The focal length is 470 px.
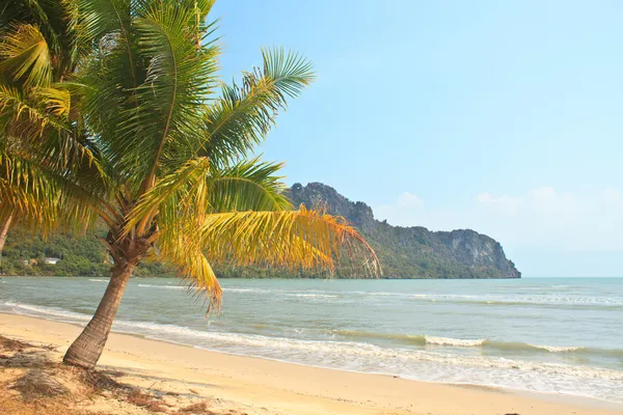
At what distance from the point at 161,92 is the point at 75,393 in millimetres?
3272

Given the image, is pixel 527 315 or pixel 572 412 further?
pixel 527 315

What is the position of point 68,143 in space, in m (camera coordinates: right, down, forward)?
(-2.63, -0.69, 5.11)

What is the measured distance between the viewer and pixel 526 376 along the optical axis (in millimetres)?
10805

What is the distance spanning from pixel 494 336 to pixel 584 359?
452 cm

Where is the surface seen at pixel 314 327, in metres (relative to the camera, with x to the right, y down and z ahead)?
(0.11, 4.95, 19.52)

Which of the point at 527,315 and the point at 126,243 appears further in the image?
the point at 527,315

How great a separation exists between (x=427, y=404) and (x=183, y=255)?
5050 millimetres

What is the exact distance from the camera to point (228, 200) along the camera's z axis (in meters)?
6.04

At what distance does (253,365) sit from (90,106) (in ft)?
24.4

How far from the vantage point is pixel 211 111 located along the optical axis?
19.8 ft

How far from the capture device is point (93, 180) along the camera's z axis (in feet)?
17.9

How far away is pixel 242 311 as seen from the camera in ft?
83.8

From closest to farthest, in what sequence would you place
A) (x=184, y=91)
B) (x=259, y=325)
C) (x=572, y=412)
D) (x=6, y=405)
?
(x=6, y=405) → (x=184, y=91) → (x=572, y=412) → (x=259, y=325)

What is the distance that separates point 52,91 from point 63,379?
3.05m

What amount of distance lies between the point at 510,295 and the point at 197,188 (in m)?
52.4

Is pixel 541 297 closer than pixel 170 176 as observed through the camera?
No

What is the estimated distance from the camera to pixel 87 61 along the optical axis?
607cm

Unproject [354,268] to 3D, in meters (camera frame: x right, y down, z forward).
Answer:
(0.40, 0.56, 4.39)

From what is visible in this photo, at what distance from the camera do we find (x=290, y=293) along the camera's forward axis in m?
49.2

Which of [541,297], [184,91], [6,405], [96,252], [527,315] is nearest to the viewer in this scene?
[6,405]

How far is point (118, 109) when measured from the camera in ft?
17.9

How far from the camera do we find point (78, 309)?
22703 mm
